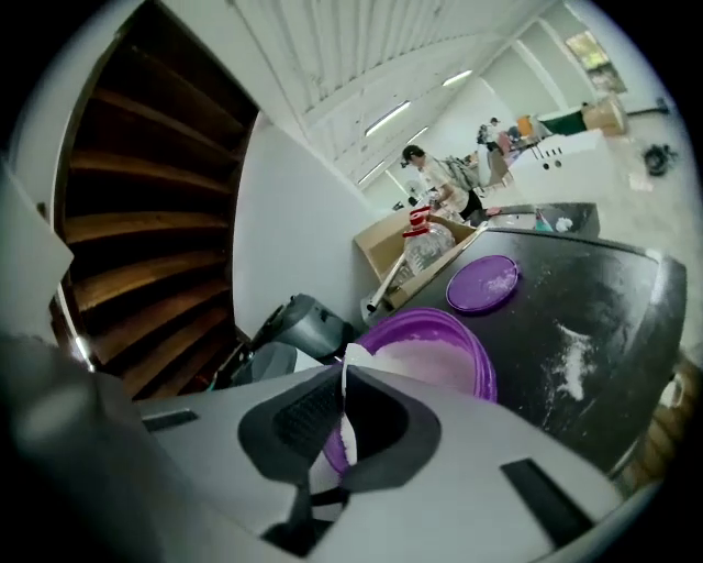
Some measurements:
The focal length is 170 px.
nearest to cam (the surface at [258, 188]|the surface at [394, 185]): The surface at [258, 188]
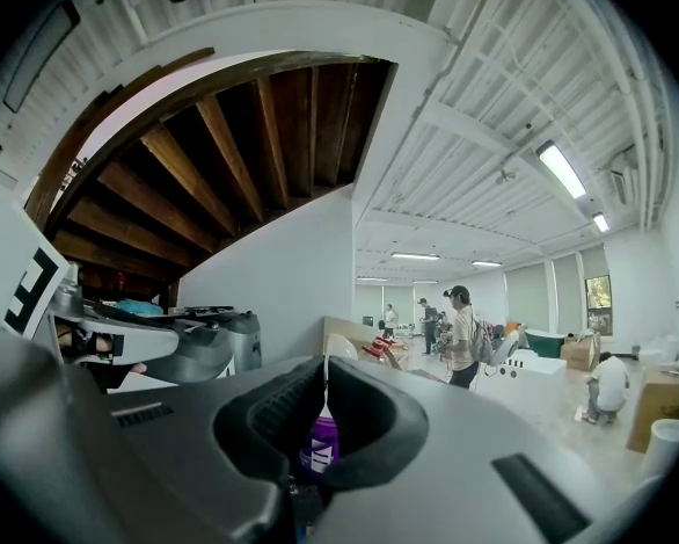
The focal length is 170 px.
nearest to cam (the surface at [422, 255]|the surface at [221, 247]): The surface at [221, 247]
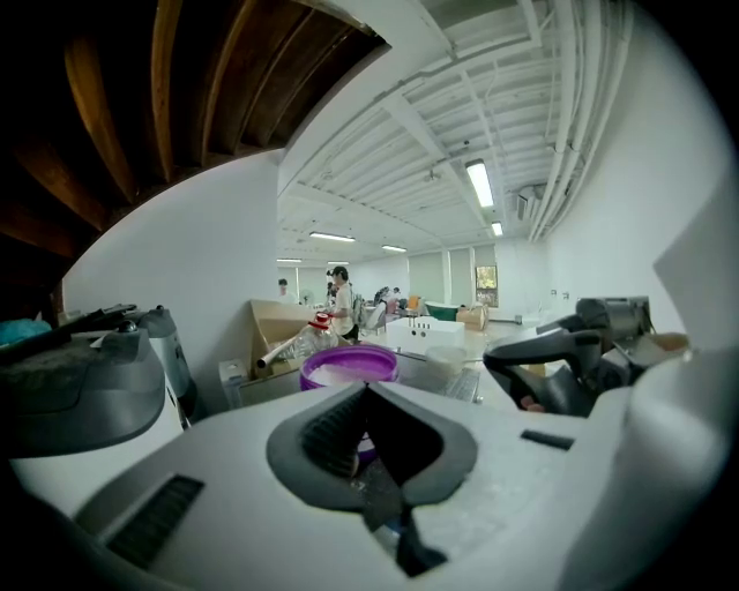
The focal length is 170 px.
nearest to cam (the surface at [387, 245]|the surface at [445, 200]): The surface at [445, 200]
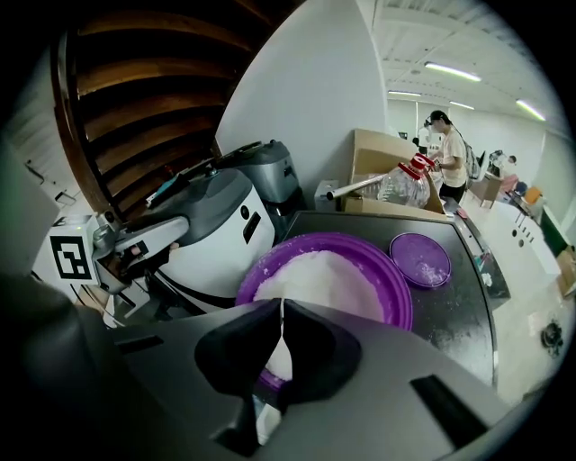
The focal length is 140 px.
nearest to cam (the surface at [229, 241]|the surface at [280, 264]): The surface at [280, 264]
